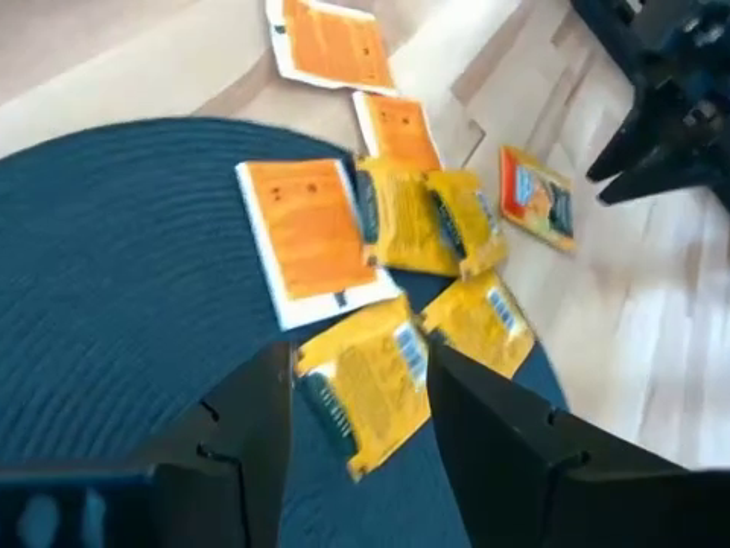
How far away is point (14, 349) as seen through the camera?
15.8 cm

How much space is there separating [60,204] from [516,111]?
0.343 m

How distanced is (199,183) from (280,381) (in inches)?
6.26

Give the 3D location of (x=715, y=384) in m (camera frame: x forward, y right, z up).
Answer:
(0.458, 0.307, -0.097)

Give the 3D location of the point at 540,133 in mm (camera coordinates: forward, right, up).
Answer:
(417, 143, 115)

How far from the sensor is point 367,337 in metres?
0.240

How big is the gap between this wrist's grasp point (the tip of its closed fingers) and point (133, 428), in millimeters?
112

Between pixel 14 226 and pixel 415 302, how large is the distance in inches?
7.45

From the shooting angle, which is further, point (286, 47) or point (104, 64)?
point (286, 47)

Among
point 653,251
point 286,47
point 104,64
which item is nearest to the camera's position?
point 104,64

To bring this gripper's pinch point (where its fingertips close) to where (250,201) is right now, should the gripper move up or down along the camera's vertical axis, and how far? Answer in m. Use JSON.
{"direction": "up", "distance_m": 0.054}

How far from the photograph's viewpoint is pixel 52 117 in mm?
191

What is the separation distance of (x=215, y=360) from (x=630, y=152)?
1.083ft

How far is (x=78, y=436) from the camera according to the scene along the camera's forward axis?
0.162 m

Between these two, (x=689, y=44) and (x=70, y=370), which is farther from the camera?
(x=689, y=44)

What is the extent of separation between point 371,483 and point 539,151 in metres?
0.299

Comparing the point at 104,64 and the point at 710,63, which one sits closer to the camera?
the point at 104,64

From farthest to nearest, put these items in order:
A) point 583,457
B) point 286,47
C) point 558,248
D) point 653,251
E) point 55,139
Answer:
point 653,251 > point 558,248 > point 286,47 > point 55,139 > point 583,457

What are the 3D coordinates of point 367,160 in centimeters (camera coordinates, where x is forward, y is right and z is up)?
(27.9, 0.1, 6.4)

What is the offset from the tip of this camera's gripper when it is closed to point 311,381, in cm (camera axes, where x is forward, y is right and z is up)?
(10.9, -2.5, -2.8)

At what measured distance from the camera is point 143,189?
0.665 feet

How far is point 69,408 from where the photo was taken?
6.41 inches

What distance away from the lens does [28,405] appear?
15.6 centimetres

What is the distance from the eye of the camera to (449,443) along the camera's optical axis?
0.094 m

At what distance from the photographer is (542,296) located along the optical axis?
1.146ft

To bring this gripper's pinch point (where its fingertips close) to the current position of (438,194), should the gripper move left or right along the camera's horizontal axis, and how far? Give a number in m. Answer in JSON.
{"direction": "right", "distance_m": 0.041}

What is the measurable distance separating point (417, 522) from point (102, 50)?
0.261 m
